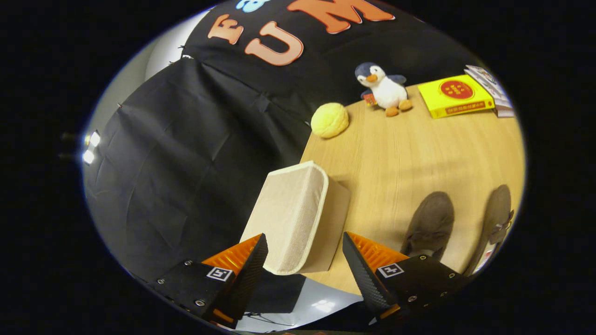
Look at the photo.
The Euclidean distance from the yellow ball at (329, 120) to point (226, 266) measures 61.5 cm.
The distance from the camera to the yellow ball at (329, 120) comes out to 57.6 cm.
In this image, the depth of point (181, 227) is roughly 57.0 cm.
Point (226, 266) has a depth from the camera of 7.5 cm.
